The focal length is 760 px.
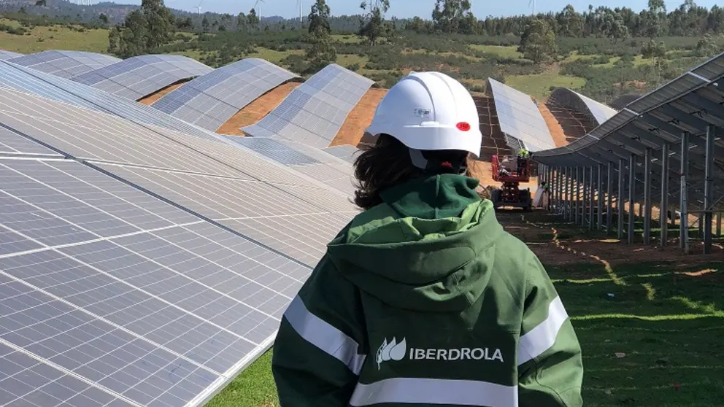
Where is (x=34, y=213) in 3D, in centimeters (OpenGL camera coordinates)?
(-326, -10, -761)

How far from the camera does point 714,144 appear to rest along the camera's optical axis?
876 inches

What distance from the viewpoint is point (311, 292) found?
8.27ft

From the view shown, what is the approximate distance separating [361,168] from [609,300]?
13073mm

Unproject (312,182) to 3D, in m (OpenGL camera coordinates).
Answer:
(-1.27, 0.53, -19.50)

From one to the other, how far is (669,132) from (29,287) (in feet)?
63.7

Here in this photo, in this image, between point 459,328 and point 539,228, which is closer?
point 459,328

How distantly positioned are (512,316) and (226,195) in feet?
33.0

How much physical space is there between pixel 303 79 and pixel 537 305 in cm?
5090

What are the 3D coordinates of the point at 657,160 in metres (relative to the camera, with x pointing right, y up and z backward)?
(10.68, 1.54, -27.61)

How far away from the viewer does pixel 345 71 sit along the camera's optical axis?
5134cm

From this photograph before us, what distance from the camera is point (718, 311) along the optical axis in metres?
13.0

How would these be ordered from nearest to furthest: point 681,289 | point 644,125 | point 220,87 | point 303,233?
point 303,233, point 681,289, point 644,125, point 220,87

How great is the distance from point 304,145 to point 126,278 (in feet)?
73.7

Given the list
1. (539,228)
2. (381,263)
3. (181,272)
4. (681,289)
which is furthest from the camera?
(539,228)

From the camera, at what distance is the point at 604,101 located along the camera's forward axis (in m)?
78.7

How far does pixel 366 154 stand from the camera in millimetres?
2846

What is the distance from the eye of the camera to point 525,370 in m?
2.65

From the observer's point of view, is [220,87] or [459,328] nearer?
[459,328]

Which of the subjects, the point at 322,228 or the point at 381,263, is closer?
the point at 381,263

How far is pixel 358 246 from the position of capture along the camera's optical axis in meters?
2.40

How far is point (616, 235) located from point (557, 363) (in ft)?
89.2

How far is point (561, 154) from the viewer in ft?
105
